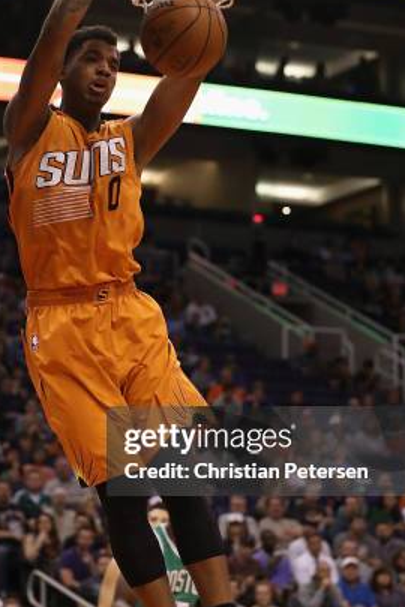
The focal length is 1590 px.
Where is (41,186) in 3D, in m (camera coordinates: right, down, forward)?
(-0.55, -0.40, 5.41)

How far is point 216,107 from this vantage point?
19544mm

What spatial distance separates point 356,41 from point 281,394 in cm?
1142

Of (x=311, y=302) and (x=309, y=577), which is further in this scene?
(x=311, y=302)

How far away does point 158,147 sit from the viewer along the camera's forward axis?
18.8 ft

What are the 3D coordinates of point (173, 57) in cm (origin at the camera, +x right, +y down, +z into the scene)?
(-10, -83, 533)

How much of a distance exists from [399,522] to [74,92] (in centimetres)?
1109

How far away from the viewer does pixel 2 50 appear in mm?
16554

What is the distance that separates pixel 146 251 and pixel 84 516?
37.2 feet

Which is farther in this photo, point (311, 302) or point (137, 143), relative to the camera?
point (311, 302)

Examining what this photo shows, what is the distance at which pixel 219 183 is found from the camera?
96.9 feet

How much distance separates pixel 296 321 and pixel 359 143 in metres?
3.42

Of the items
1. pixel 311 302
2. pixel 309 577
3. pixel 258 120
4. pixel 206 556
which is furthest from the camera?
pixel 311 302

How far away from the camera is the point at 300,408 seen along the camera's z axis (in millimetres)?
18259

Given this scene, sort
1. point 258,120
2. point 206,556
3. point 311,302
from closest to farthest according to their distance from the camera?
point 206,556
point 258,120
point 311,302

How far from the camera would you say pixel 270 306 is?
23707 mm

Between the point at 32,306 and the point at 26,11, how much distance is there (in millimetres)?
11914

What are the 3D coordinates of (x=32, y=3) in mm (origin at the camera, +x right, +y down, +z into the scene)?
(-1843, -3249, 17181)

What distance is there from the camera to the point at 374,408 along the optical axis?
62.2ft

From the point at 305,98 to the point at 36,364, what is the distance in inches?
608

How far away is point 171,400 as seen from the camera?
5.41 m

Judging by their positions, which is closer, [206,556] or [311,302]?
[206,556]

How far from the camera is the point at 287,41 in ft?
96.6
